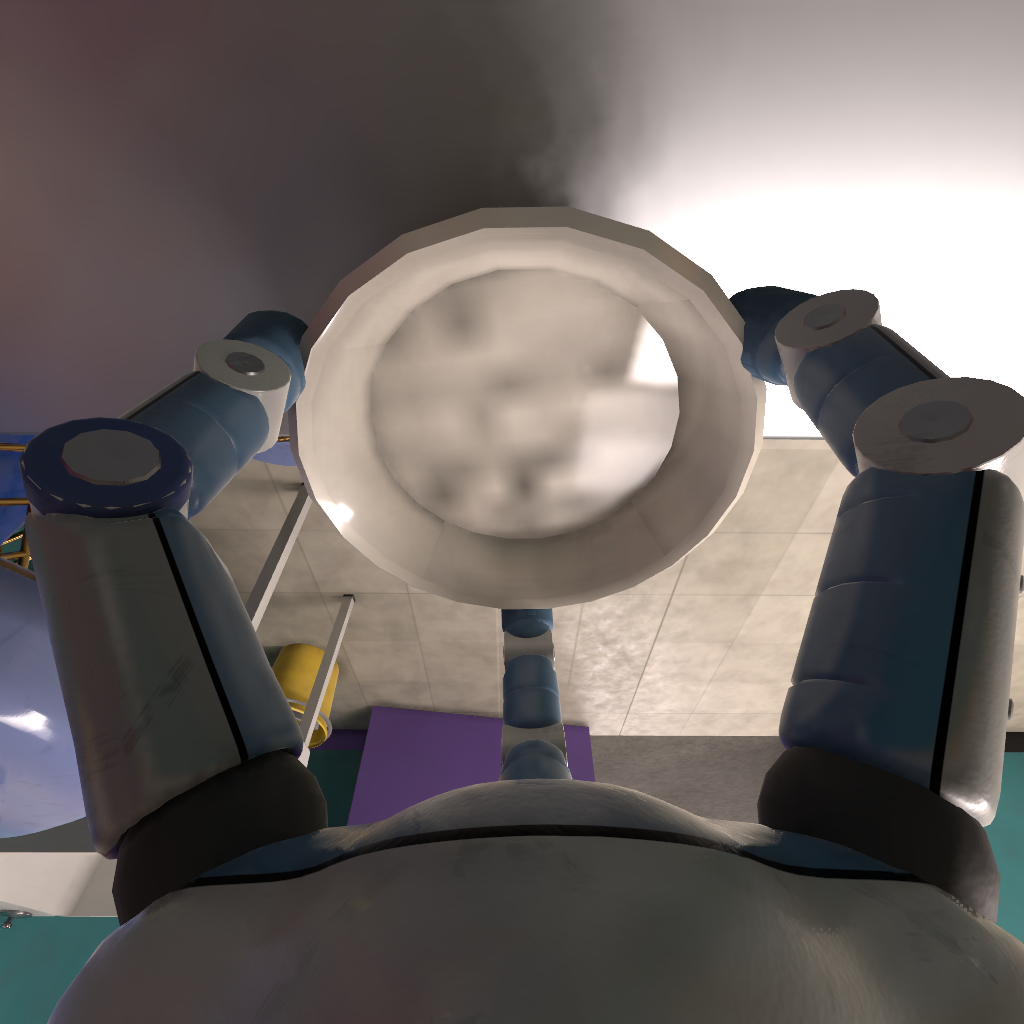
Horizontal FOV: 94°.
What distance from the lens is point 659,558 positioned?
0.148 m

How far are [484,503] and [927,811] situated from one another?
129 mm

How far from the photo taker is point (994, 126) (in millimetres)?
136

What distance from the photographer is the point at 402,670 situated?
2.016 meters

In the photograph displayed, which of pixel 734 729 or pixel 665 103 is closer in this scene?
pixel 665 103

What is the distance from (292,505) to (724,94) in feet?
4.279

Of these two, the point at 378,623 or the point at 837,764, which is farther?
the point at 378,623

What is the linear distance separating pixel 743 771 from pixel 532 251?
133.57 inches

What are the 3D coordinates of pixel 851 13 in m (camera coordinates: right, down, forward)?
(0.086, -0.126, 0.121)

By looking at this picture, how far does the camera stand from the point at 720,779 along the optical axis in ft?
9.442

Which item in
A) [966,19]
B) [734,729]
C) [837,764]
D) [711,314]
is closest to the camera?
[837,764]

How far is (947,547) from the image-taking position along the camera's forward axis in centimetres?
5.3

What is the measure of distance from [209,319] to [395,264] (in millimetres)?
122

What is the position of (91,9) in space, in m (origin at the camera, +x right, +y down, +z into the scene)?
(-0.106, -0.127, 0.121)

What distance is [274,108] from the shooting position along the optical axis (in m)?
0.133

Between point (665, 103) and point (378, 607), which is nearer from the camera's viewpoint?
point (665, 103)

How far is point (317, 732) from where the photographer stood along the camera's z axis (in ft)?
6.319

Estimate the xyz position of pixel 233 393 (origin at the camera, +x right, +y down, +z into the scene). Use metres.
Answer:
(-0.049, -0.021, 0.084)

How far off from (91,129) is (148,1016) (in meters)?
0.201

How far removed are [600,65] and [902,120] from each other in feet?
0.287

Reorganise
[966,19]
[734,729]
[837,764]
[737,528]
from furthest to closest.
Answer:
[734,729]
[737,528]
[966,19]
[837,764]

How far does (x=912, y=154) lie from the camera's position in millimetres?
140

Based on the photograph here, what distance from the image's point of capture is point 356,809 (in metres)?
1.899
